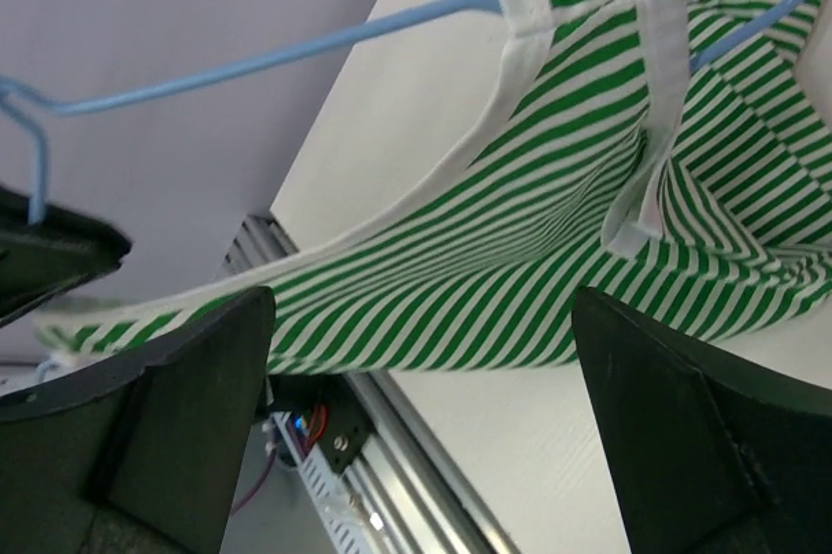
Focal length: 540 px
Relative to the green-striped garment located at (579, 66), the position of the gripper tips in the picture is lower.
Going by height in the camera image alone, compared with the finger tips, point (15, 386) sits lower.
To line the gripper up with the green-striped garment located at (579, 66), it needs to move 4.5 cm to the right.
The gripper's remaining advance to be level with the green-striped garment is 5.3 cm.
